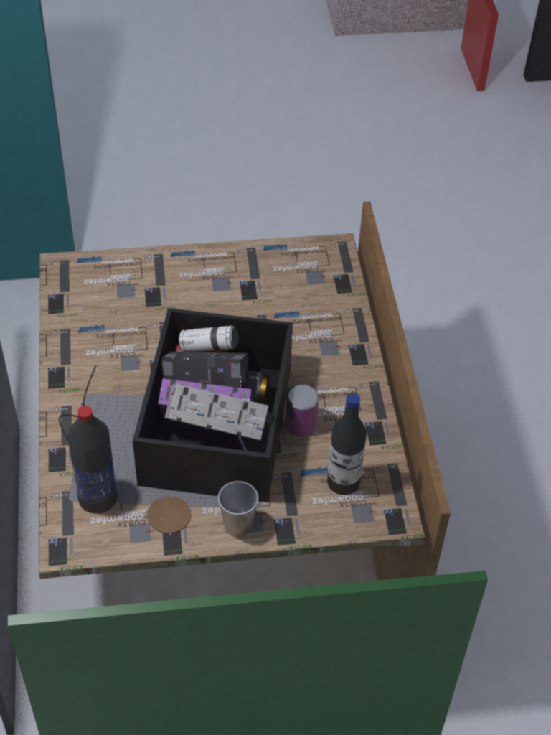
(1) Is the bottle at (347, 449) less than 2 m from the camera?
Options: Yes | No
Solution: No
(2) The bottle at (347, 449) is how far from the surface at (188, 605)?
Options: 0.6 m | 1.2 m
Solution: 0.6 m
(3) Guess how far the coaster at (168, 515) is from the lens.
Options: 1.1 m | 2.7 m | 1.7 m | 4.2 m
Solution: 2.7 m
(4) From the camera's point of view, is the box at (216, 411) more than 1 m away?
Options: Yes | No
Solution: Yes
(5) By what amount is the surface at (289, 412) deeper than the surface at (188, 605)?
Options: 6.4 m | 3.0 m | 0.6 m | 1.4 m
Solution: 0.6 m
